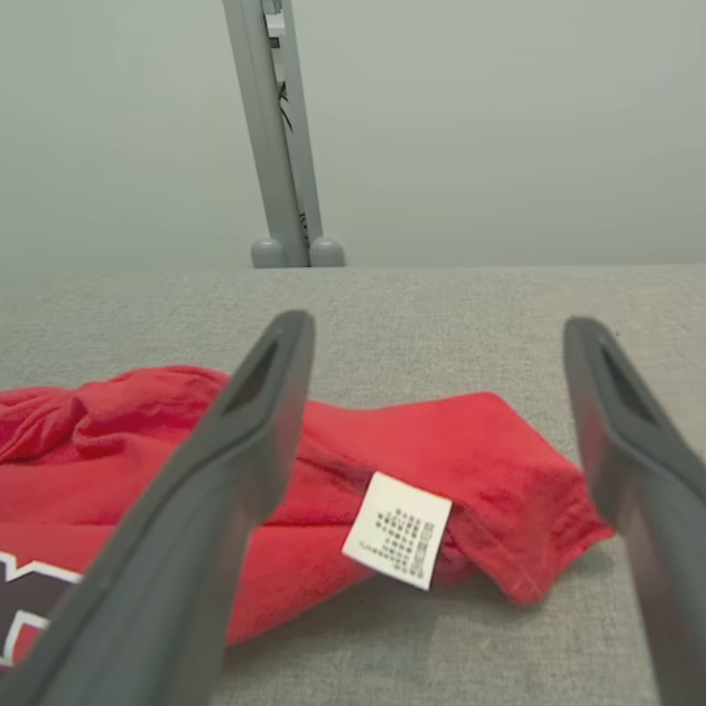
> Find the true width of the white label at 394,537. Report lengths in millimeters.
25 millimeters.
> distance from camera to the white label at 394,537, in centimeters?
18.3 centimeters.
